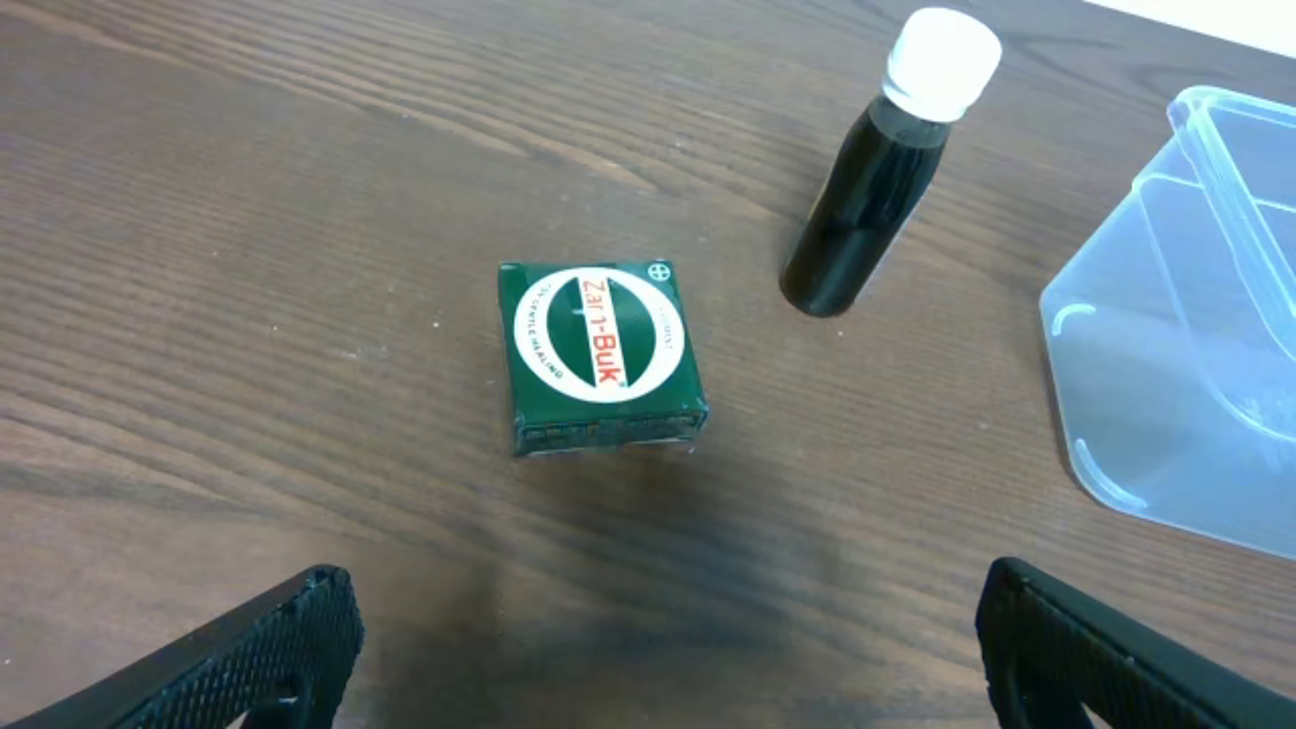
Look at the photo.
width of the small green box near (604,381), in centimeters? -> ~5.9 centimeters
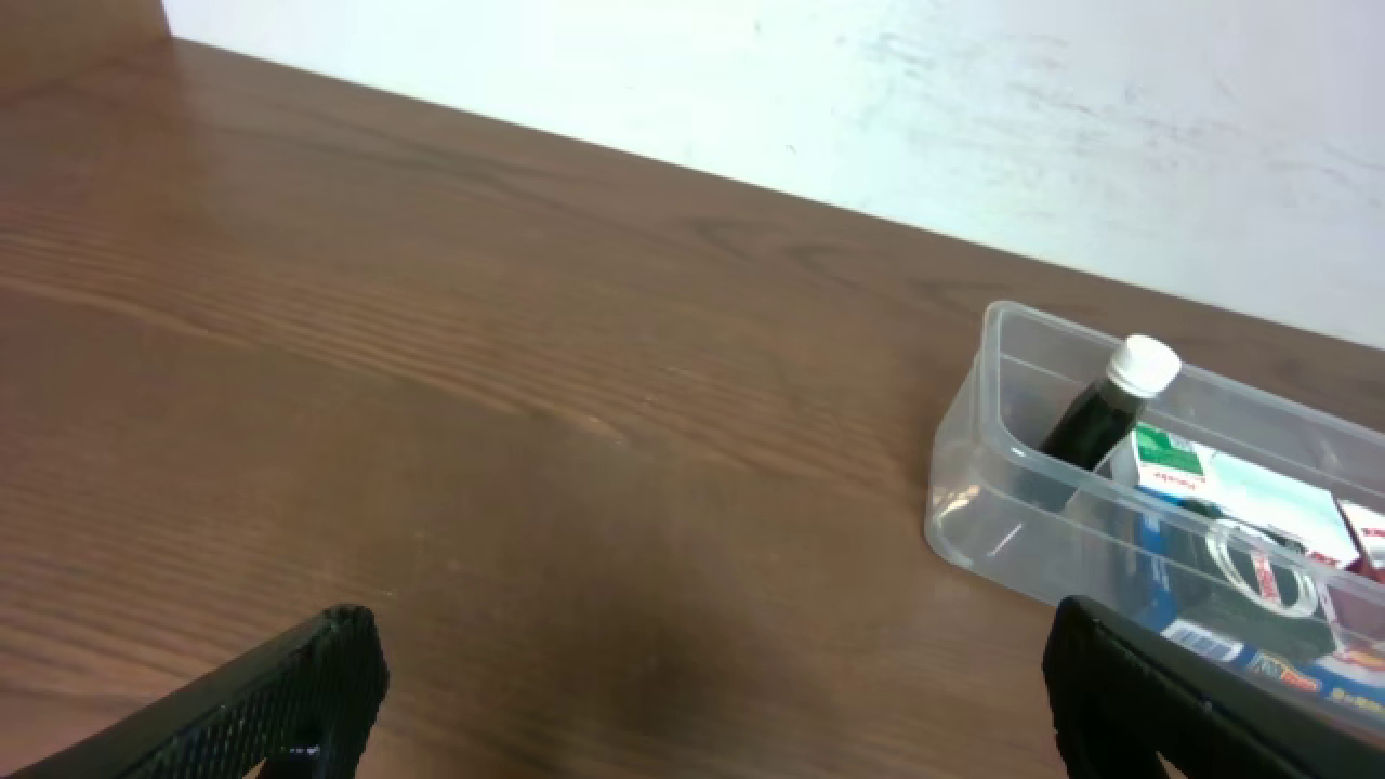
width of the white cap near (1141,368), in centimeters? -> ~2.8 centimeters
